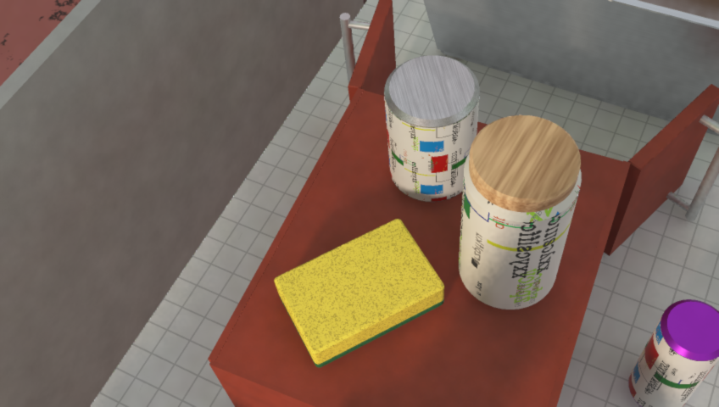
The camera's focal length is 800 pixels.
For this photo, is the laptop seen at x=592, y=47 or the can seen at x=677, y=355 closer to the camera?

can

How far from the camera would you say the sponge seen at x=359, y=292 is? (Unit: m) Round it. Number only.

0.61

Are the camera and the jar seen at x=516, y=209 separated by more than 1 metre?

No

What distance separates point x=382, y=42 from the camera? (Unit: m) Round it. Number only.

0.83

